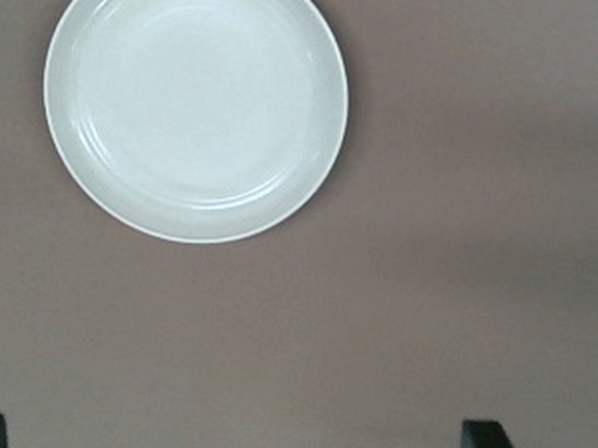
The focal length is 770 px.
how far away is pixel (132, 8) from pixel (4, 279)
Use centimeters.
22.9 centimetres.
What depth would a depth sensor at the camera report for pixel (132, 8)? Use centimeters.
49.3 centimetres.
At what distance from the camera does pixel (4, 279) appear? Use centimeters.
57.8 centimetres.
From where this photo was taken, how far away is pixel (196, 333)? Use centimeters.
58.8 centimetres.
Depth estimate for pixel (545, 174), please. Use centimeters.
53.1 centimetres.
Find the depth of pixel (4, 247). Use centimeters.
56.8 centimetres.
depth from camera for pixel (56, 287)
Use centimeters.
57.9 centimetres.
